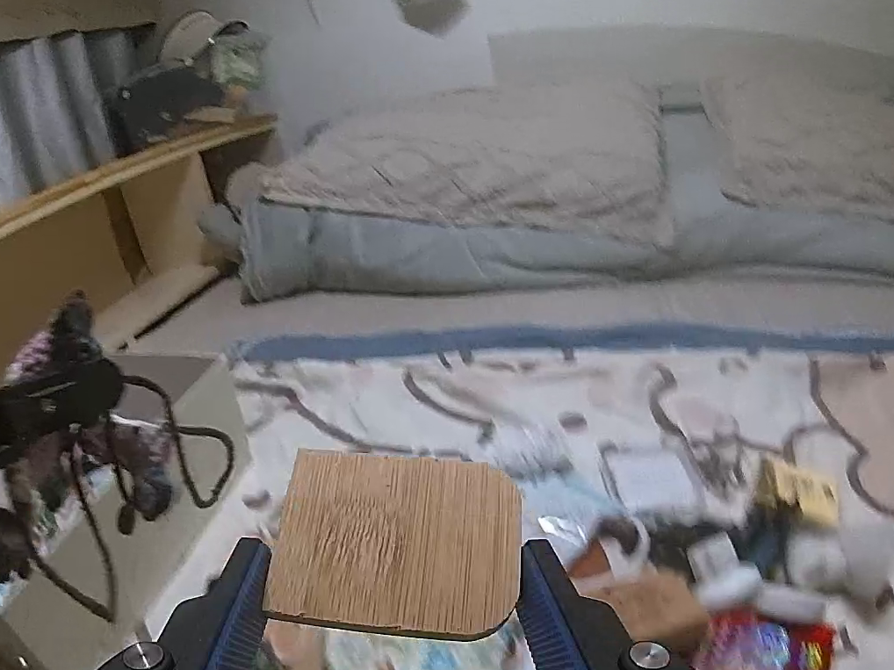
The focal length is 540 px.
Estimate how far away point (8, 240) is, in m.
0.799
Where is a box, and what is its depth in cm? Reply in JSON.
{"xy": [41, 635], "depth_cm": 26.2}
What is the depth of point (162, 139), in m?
1.080
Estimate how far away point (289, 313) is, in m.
0.851
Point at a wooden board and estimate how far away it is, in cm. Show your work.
Location: (383, 543)
Edges: (279, 533), (518, 555)
Size in the image = √((518 - 279)² + (555 - 533)²) = 240 px
Physical size ≈ 5.2 cm
Depth = focal length · physical size / size in the image = 540 · 5.2 / 240 = 11.7 cm
